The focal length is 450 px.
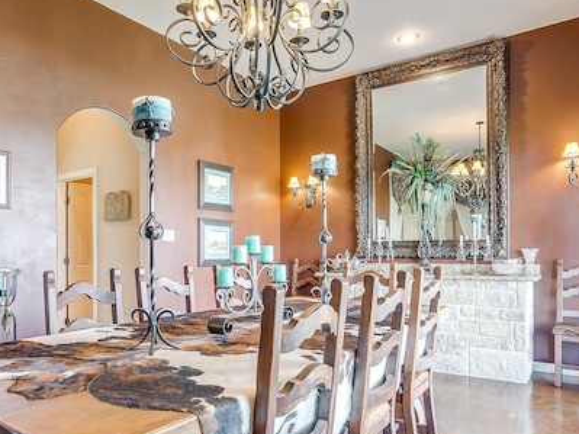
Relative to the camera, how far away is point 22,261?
117 inches

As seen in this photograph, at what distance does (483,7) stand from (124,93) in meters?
3.06

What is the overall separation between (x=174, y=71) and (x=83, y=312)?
3.15m

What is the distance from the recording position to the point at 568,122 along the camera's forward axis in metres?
4.41

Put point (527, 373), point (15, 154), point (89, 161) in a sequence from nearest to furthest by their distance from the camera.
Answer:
point (15, 154) < point (527, 373) < point (89, 161)

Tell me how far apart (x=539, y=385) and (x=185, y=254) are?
3239 millimetres

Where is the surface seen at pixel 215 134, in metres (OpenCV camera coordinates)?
(-0.80, -0.87, 4.80)

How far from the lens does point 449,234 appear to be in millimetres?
4778

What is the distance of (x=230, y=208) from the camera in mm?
4902

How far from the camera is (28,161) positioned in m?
3.07

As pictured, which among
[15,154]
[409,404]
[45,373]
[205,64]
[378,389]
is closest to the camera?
[45,373]

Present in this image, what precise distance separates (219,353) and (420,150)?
157 inches

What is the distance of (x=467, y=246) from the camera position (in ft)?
15.3

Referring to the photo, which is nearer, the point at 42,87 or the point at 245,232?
the point at 42,87

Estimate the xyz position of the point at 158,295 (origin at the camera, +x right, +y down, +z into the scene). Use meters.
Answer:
(-1.22, 0.73, 4.04)

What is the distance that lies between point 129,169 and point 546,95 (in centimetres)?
396

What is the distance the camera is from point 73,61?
341 cm

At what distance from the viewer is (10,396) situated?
0.96m

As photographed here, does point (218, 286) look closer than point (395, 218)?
Yes

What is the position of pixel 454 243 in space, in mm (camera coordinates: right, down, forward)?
(1600, 273, 4734)

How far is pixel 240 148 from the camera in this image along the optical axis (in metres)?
5.16

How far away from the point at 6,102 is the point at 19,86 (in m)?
0.16

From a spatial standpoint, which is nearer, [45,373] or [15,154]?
[45,373]
